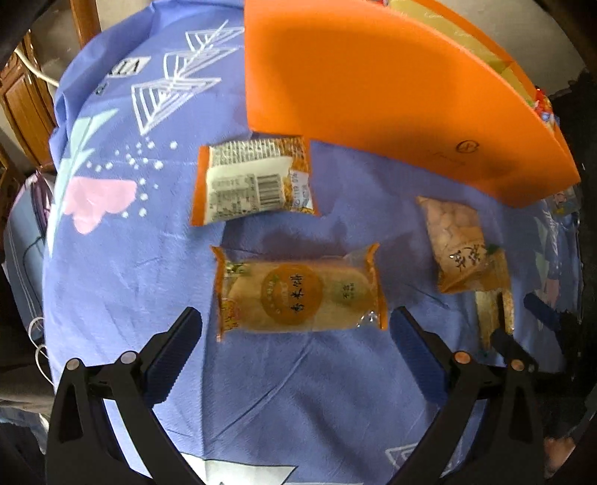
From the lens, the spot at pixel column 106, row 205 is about 13.3 cm away.
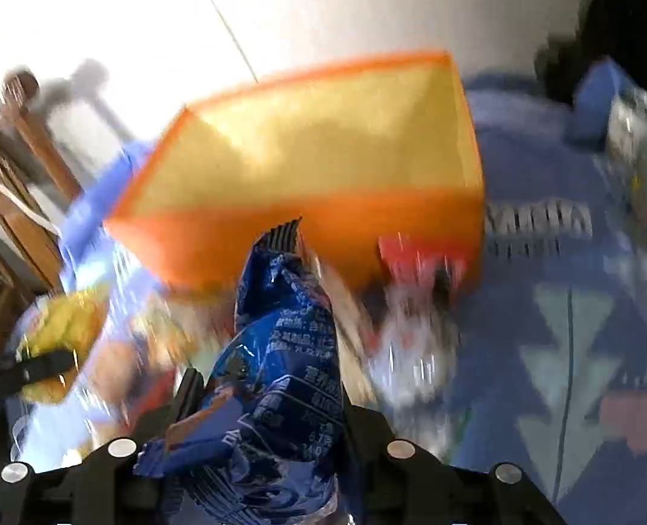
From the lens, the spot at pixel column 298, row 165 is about 49.1 cm away.
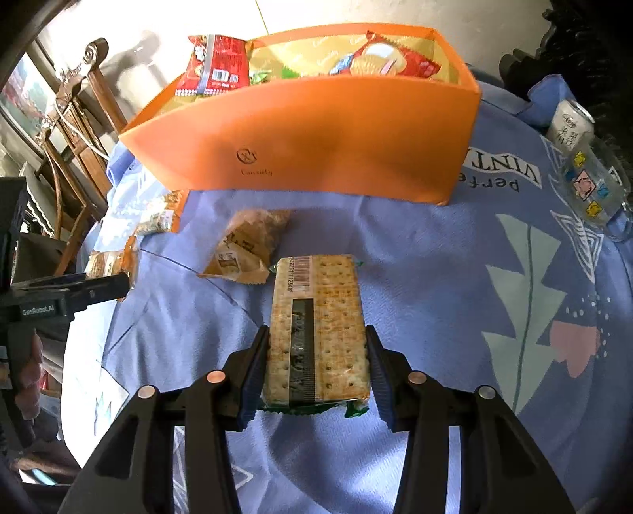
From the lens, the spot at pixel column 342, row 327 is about 11.1 cm away.
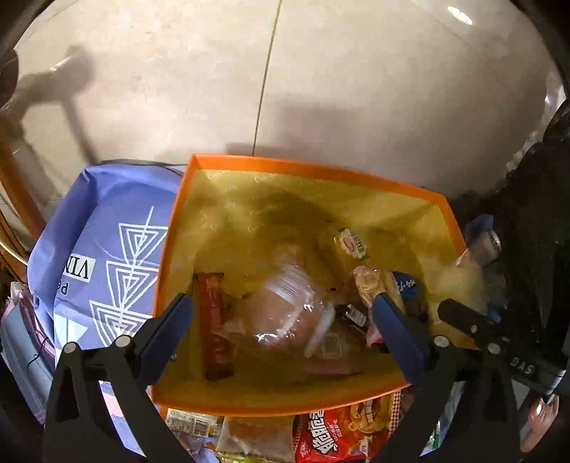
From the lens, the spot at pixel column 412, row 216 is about 29.7 cm away.
